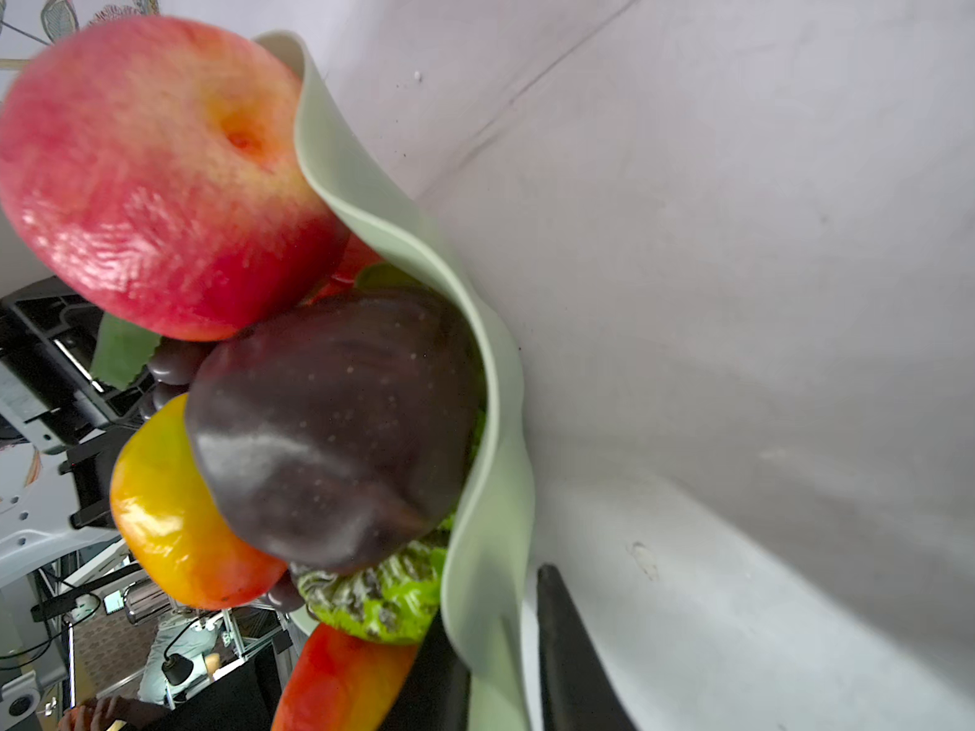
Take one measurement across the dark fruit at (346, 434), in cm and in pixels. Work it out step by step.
Physical span ~ 5.0 cm
Endpoints: (302, 307), (389, 553)
Apparent span = sqrt((389 - 302)**2 + (553 - 307)**2) = 261 px
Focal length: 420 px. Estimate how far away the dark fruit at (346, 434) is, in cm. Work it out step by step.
Depth = focal length * physical span / apparent span = 420 * 5.0 / 261 = 8.0 cm
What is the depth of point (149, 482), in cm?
10.5
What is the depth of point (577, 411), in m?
0.128
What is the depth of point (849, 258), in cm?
7.2
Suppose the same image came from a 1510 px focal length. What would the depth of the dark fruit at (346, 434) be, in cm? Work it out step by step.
Depth = focal length * physical span / apparent span = 1510 * 5.0 / 261 = 28.9 cm
